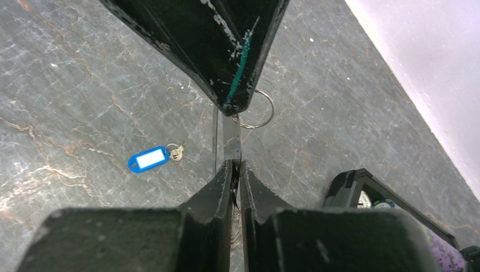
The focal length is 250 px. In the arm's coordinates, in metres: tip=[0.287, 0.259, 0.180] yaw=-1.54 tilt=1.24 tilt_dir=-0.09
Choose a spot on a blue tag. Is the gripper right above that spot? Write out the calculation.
Blue tag: at (152, 158)
Spot straight below the gripper: (190, 192)
Offset right in the image: about -0.049 m
Offset up in the image: about 0.038 m
Image right, in the arm's axes = (cos(yaw), sin(yaw)) = (cos(-1.54), sin(-1.54)) = (0.031, -1.000)
Image up, in the arm's axes = (-sin(yaw), cos(yaw)) = (1.000, 0.031)
Move = offset right * image right + offset up * image up = -0.049 * (0.031, -1.000) + 0.038 * (1.000, 0.031) = (0.036, 0.050) m
Target = tip + move = (0.287, 0.259) + (0.036, 0.050) = (0.323, 0.309) m
Distance to move = sqrt(0.036^2 + 0.050^2) = 0.062 m
Lined up (within 0.02 m)? 0.062 >= 0.02, so no
